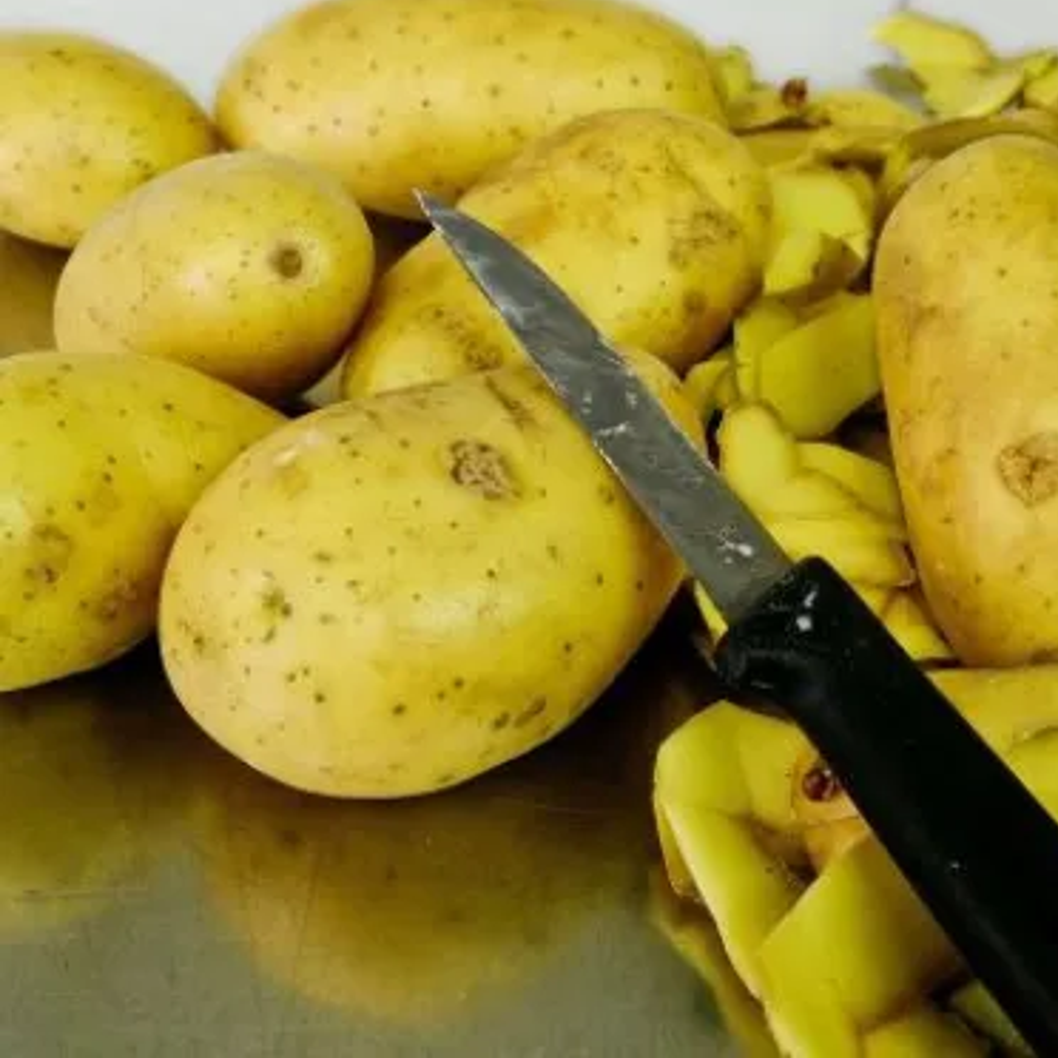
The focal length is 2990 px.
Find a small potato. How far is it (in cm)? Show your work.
Pixel: (410, 587)
Edge pixels: (172, 684), (701, 439)
Span in pixels = sqrt((701 - 172)^2 + (684 - 439)^2) = 583 px
Physical span ≈ 9.0 cm
Distance = focal length * physical span / span in pixels = 2990 * 9.0 / 583 = 46.2 cm
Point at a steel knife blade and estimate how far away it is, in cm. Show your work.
Pixel: (624, 419)
Edge pixels: (430, 197), (760, 595)
Span in pixels = sqrt((760 - 430)^2 + (595 - 197)^2) = 517 px
Physical span ≈ 8.3 cm
Distance = focal length * physical span / span in pixels = 2990 * 8.3 / 517 = 48.0 cm
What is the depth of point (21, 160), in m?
0.577
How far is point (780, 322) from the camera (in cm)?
54.9
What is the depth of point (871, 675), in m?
0.437
